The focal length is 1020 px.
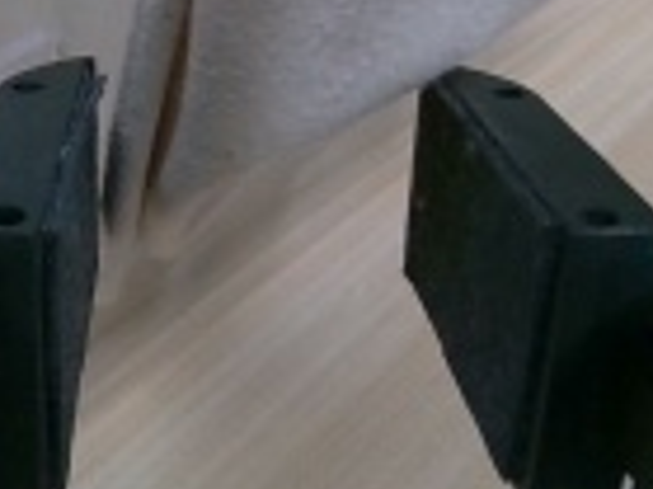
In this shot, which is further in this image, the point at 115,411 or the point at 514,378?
the point at 115,411

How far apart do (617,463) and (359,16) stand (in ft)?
0.153

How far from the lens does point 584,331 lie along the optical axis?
0.085 m

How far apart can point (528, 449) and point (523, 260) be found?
0.054ft

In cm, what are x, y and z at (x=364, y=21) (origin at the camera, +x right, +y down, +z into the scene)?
(0.4, -2.2, 10.1)

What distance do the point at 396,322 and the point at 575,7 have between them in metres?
0.124

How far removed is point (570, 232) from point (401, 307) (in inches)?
5.63

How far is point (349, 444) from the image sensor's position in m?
0.203

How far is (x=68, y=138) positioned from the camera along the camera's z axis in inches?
3.67

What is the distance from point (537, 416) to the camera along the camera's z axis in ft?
0.291

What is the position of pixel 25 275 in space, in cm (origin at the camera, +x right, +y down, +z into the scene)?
(-2.4, 0.2, 7.8)

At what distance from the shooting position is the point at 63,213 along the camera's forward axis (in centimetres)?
8.5

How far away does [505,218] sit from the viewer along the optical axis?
0.296ft

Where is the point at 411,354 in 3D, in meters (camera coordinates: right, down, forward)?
(0.017, 0.022, 0.218)

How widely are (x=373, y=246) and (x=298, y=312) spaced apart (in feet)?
0.083

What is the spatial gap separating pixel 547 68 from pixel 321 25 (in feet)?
0.618

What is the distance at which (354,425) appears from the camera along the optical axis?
20.6 centimetres

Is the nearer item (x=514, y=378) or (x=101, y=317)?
(x=514, y=378)

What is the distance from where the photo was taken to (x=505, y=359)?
0.300 ft

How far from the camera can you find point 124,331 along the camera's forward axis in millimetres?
207

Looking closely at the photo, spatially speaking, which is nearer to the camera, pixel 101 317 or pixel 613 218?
pixel 613 218
